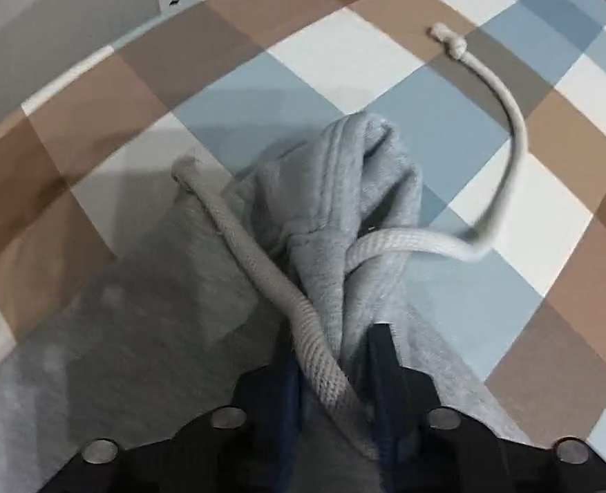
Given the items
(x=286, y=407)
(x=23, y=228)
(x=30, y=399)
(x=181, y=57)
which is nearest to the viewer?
(x=286, y=407)

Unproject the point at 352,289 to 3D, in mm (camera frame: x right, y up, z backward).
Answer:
(15, -13, -128)

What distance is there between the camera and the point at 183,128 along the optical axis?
0.186 m

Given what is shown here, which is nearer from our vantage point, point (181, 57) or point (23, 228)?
point (23, 228)

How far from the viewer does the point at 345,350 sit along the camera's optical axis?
117 millimetres

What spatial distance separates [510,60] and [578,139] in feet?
0.210

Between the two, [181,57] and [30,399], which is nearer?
[30,399]

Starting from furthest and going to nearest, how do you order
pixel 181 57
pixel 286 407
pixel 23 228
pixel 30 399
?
pixel 181 57
pixel 23 228
pixel 30 399
pixel 286 407

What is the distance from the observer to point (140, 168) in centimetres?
17.8

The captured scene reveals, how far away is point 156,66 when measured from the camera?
0.200m

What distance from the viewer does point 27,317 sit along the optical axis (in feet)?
0.494

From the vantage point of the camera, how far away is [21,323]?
0.149 meters

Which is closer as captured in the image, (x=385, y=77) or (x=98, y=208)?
(x=98, y=208)

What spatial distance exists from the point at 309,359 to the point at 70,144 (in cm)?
15.9

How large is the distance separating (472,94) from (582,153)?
0.075 meters

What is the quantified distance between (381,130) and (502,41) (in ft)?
0.483

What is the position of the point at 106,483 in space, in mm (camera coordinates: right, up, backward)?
(-36, -42, -61)

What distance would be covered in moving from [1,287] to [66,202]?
0.050m

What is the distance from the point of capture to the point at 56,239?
6.44 inches

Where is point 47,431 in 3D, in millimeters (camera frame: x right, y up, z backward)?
(-93, -67, -122)

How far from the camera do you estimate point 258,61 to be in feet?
0.669

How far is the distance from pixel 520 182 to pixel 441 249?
73 mm

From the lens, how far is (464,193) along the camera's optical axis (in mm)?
184
